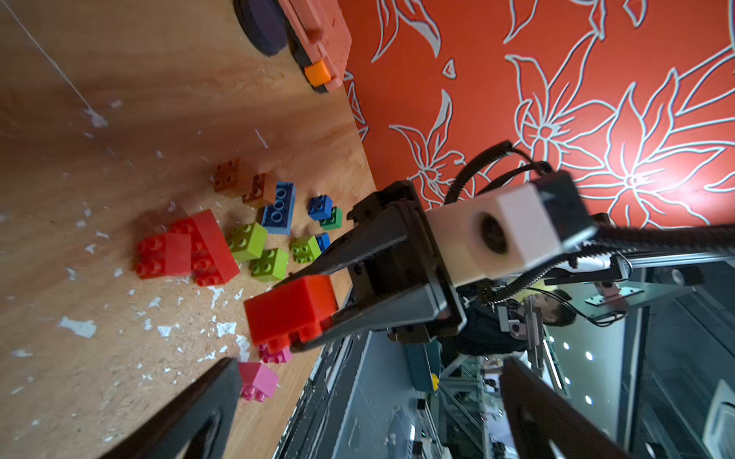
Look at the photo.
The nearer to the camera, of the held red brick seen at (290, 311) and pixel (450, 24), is the held red brick seen at (290, 311).
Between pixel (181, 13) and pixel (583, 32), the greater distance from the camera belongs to pixel (583, 32).
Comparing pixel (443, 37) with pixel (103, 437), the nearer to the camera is pixel (103, 437).
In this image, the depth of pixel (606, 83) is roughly 59cm.
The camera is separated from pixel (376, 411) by 55cm.
